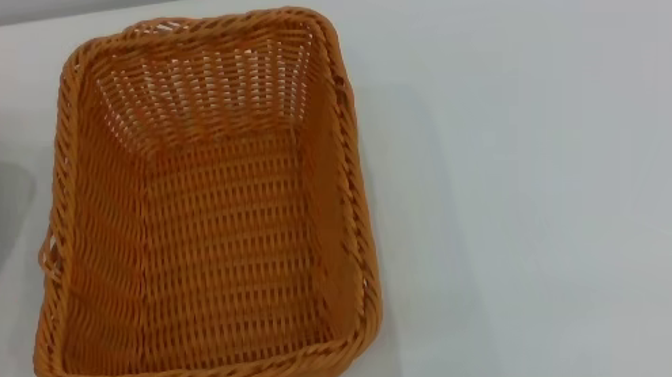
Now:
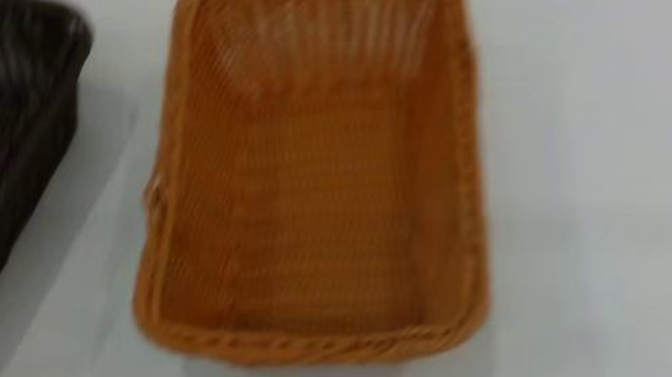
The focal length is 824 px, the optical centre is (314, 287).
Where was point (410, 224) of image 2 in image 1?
[310, 257]
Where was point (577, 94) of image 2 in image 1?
[456, 120]
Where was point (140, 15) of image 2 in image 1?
[33, 92]
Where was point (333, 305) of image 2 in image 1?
[241, 344]
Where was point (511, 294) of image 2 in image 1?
[412, 312]
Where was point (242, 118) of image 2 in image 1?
[139, 176]
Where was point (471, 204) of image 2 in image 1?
[358, 225]
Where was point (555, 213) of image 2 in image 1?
[447, 231]
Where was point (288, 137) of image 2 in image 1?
[185, 189]
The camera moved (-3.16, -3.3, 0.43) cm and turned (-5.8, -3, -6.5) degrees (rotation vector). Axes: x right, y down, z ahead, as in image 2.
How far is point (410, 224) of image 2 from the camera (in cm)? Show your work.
Match in image 1: (310, 257)
Lens distortion: small
With the camera's turn undone = (310, 257) rotated by (5.8, 3, 6.5) degrees = (361, 175)
Shift in x = 361 − 410 = -49 px
Pixels from centre = 361 − 314 = 47 px
Depth = (focal length × move right − pixels from centre × move ahead) ÷ shift = (824 × (-3.16) − 47 × 0.43) ÷ (-49) = (-2603.84 − 20.21) ÷ (-49) = -2624.05 ÷ (-49) = 53.6 cm
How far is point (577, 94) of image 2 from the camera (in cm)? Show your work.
Match in image 1: (456, 120)
Lens distortion: small
With the camera's turn undone = (456, 120) rotated by (5.8, 3, 6.5) degrees = (529, 49)
Shift in x = 529 − 577 = -48 px
Pixels from centre = 529 − 314 = 215 px
Depth = (focal length × move right − pixels from centre × move ahead) ÷ shift = (824 × (-3.16) − 215 × 0.43) ÷ (-48) = (-2603.84 − 92.45) ÷ (-48) = -2696.29 ÷ (-48) = 56.2 cm
